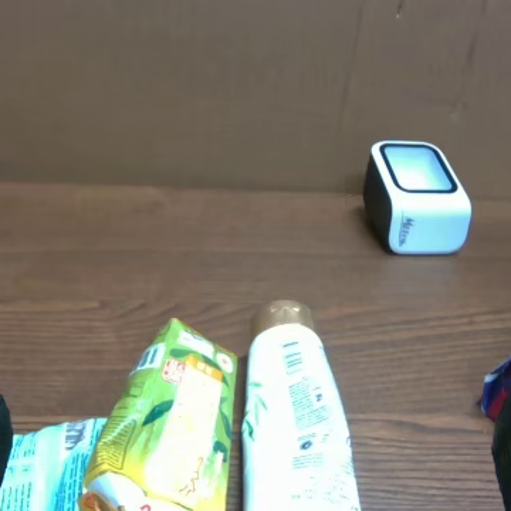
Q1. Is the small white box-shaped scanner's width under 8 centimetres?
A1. No.

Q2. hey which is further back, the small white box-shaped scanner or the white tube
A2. The small white box-shaped scanner.

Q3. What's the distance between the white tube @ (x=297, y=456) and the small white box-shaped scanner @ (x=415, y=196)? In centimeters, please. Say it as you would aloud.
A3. Thirty-three centimetres.

